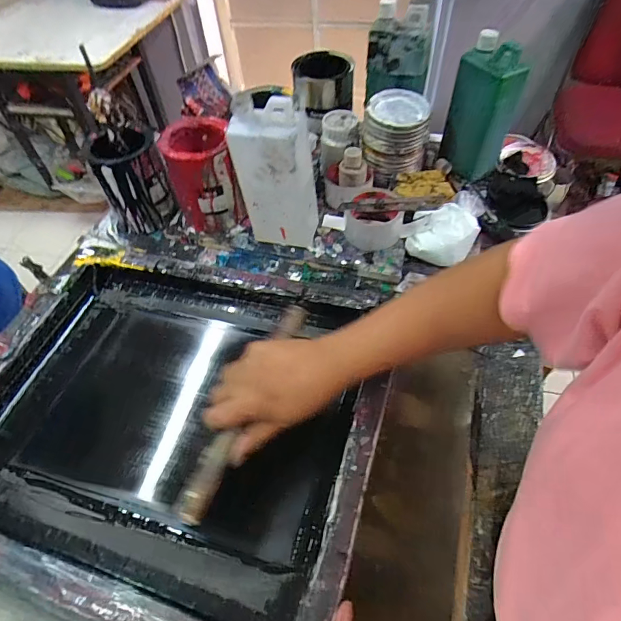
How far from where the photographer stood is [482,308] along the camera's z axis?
398 millimetres

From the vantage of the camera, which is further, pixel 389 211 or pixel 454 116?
pixel 454 116

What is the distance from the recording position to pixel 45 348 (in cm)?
58.5

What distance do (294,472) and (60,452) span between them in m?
0.283

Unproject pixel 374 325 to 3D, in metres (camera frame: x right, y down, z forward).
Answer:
(0.064, 0.015, 0.414)

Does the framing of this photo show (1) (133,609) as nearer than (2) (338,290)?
Yes

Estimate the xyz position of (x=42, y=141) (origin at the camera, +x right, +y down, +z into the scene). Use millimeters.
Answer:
(-1255, -789, 1942)

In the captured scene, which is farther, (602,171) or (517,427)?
(602,171)

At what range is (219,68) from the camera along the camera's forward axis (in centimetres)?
218.3

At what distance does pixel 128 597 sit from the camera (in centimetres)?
36.4

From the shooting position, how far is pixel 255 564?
397mm

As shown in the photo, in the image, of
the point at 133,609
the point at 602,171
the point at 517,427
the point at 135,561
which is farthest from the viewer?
the point at 602,171

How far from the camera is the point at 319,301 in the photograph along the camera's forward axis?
1.798 ft

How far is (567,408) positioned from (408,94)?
573 millimetres

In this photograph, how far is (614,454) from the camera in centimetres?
25.8

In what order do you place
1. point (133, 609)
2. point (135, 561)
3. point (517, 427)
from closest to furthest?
point (133, 609)
point (135, 561)
point (517, 427)

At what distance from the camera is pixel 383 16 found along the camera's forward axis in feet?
2.197

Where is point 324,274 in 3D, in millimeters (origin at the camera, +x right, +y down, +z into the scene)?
(22, -57, 645)

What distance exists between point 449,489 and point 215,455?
34.1 cm

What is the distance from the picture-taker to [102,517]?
0.440 m

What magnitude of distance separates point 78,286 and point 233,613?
48.4 centimetres

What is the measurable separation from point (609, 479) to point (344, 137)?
60.8 cm

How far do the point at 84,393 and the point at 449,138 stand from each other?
2.666 ft
